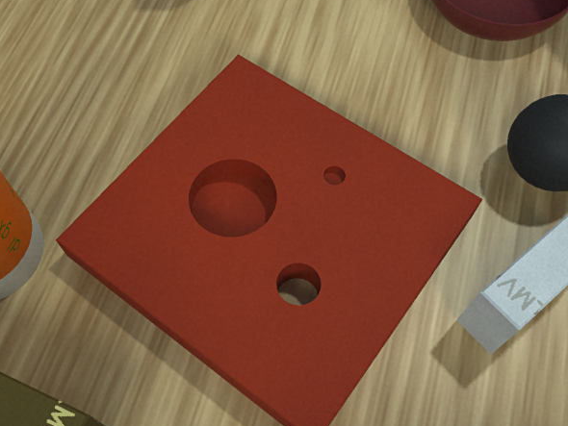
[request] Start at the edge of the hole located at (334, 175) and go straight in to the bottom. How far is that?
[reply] 0.4 centimeters
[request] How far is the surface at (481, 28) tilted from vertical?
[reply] 10 degrees
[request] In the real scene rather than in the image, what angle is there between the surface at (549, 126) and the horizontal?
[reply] 35 degrees
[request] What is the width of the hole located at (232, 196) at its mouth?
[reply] 3.6 centimeters
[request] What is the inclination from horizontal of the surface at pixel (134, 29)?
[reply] 0 degrees
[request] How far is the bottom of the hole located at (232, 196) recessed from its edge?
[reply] 1.2 centimeters
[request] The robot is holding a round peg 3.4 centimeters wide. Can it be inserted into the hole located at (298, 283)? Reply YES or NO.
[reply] NO
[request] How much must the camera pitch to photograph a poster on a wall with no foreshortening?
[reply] 64 degrees
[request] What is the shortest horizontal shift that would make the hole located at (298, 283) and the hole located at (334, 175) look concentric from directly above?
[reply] 4.9 centimeters
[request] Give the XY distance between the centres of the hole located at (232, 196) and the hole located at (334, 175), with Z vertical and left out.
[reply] 4.3 centimeters
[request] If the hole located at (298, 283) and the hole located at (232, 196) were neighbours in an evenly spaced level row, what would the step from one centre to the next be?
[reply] 4.5 centimeters
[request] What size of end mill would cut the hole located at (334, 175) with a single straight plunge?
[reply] 0.9 centimeters
